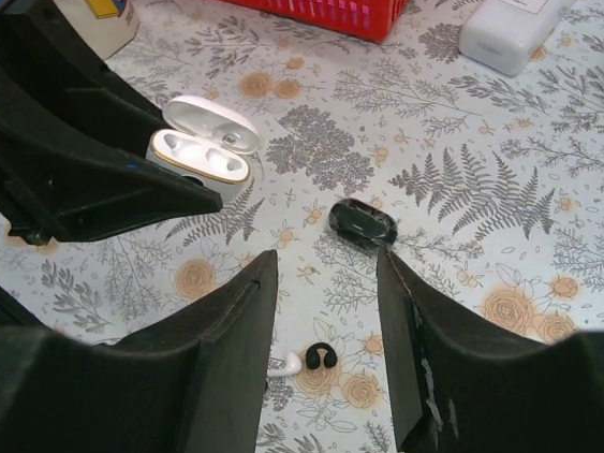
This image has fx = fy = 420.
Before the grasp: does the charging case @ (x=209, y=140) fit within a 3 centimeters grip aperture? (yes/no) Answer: No
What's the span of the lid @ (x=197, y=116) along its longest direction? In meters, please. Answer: I'd say 0.052 meters.
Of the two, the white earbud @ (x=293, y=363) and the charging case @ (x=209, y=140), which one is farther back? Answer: The white earbud is further.
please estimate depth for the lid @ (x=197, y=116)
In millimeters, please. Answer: It's 222 millimeters away.
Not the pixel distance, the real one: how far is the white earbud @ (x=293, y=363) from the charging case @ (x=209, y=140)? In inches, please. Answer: Around 8.4 inches.
